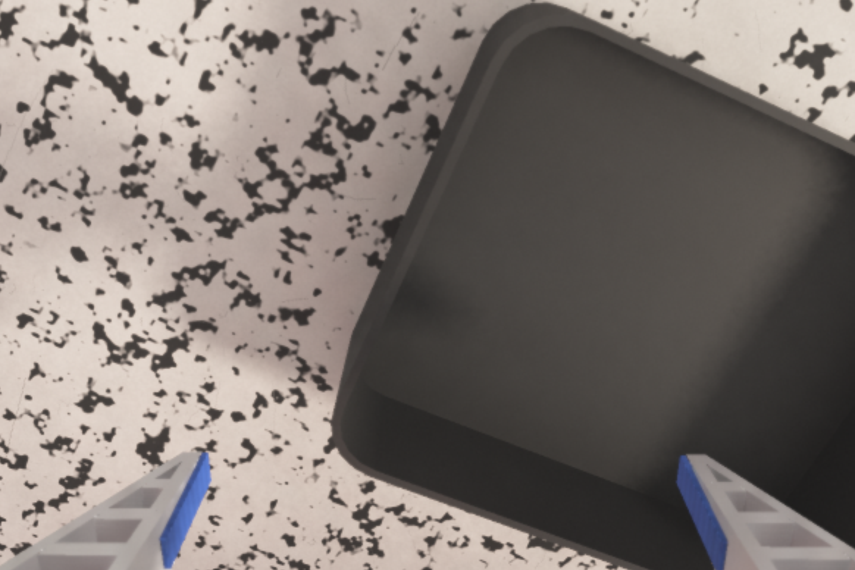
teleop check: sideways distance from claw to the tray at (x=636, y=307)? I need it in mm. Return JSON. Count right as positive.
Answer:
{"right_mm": 46}
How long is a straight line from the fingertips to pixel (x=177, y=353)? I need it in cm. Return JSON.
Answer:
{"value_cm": 7.9}
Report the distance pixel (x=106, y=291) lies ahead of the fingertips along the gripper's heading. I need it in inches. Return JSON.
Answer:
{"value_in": 1.6}
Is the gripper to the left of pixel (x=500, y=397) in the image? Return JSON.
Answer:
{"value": true}
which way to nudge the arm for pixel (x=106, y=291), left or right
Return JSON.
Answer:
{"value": "left"}
